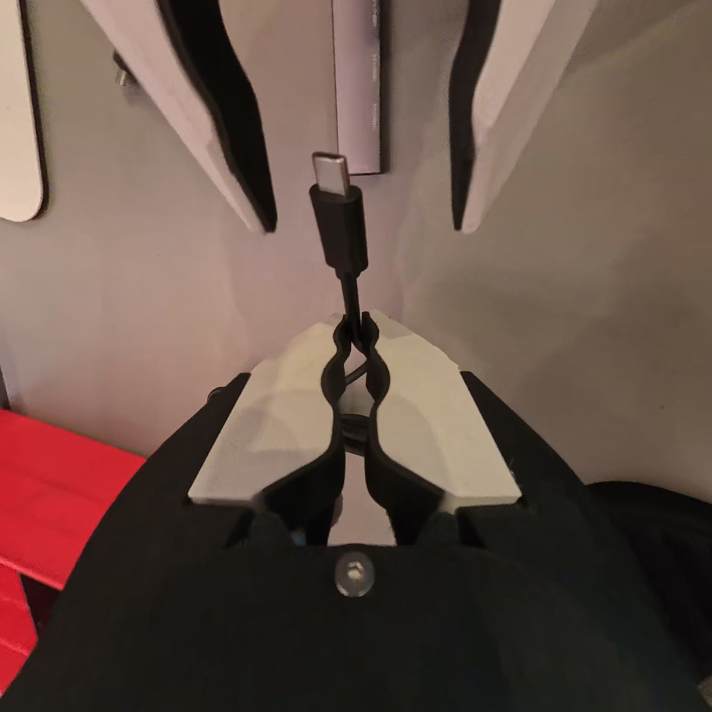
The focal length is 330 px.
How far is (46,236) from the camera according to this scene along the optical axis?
0.23 meters

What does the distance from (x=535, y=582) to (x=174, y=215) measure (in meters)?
0.23

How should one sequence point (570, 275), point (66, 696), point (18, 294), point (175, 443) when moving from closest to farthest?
point (66, 696)
point (175, 443)
point (570, 275)
point (18, 294)

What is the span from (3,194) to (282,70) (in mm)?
208

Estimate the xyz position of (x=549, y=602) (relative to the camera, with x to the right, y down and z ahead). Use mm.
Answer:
(27, 34, 47)

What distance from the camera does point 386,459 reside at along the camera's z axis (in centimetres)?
7.1

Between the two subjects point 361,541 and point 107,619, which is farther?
point 361,541

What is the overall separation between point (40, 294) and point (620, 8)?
0.37 m

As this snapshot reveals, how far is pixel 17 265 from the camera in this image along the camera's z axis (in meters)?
0.24

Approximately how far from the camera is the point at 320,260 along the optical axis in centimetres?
18.7

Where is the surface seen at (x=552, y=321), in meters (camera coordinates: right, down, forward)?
(0.102, -0.018, 0.171)

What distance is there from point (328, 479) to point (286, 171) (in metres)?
0.16

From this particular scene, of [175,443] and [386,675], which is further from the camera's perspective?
[175,443]

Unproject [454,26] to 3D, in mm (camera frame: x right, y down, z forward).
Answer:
(42, -139, 134)

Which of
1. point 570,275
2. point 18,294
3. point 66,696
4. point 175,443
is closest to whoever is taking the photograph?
point 66,696

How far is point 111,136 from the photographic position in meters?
0.19

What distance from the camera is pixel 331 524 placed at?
26.6 cm

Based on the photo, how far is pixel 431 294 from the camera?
180 millimetres

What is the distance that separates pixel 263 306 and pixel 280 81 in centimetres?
11.6

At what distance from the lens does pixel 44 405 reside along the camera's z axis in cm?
29.6

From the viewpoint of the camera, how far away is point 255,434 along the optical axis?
7.6 cm

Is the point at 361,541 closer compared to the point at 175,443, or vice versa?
the point at 175,443

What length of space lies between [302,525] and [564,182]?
17.3cm
